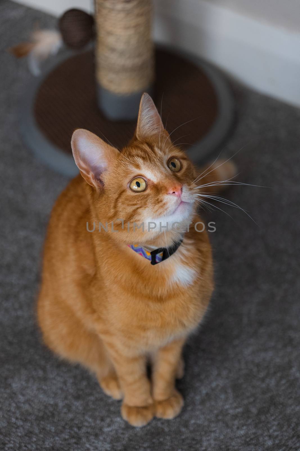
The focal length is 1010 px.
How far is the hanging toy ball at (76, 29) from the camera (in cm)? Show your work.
Edges: (76, 8), (76, 50)
Physical span ≈ 4.9 cm
Apparent span = 50 - 8 = 42 px
Depth = focal length × physical span / apparent span = 1010 × 4.9 / 42 = 117.8 cm
